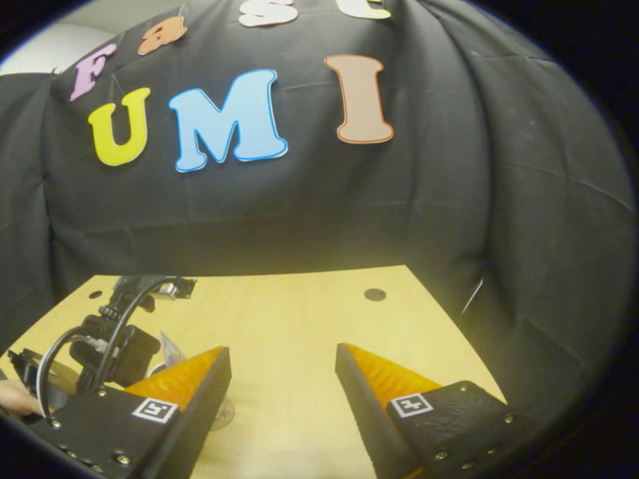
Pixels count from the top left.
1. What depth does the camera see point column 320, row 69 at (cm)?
46.4 cm
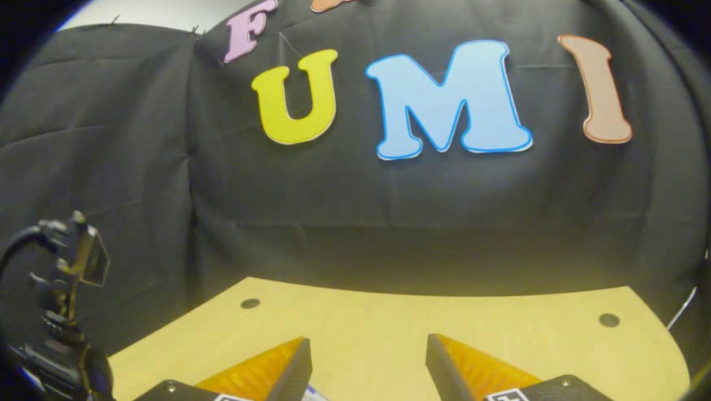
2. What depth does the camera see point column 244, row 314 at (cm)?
53.8 cm
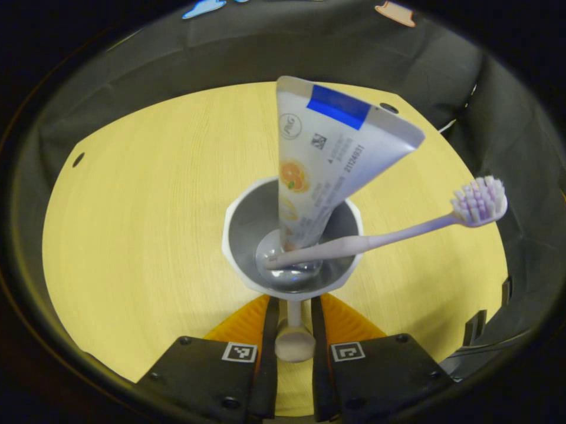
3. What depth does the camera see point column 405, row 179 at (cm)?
26.6 cm
